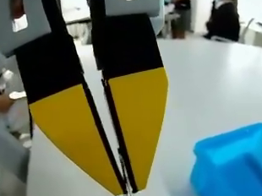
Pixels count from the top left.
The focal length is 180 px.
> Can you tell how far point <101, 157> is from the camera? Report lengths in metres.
0.063 metres
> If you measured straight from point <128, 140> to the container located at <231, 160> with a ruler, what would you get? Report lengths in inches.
7.9 inches
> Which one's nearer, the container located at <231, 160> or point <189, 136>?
the container located at <231, 160>
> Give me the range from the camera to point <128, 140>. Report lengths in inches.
2.5 inches
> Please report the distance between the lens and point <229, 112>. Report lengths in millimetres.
298 millimetres
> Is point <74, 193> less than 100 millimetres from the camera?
no
